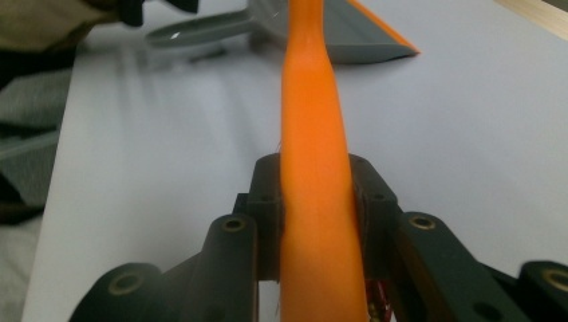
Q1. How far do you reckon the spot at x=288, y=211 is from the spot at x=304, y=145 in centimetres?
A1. approx. 2 cm

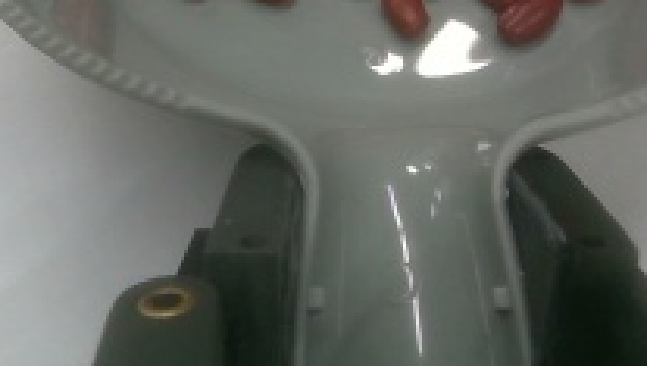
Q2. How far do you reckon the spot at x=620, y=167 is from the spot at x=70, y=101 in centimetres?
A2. approx. 14 cm

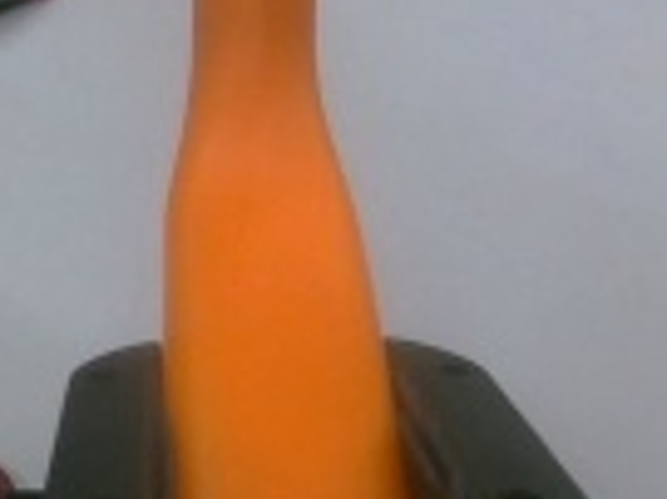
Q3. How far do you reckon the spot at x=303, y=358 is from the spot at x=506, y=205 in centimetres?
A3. approx. 19 cm

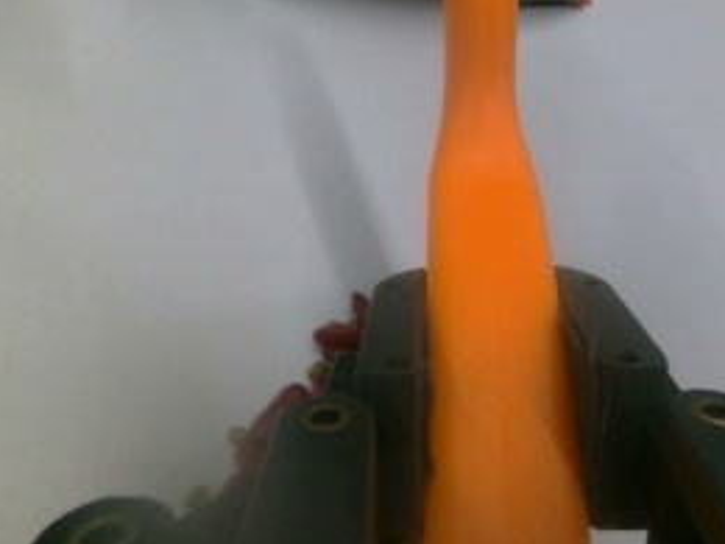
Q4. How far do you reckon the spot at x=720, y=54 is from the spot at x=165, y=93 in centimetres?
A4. approx. 24 cm

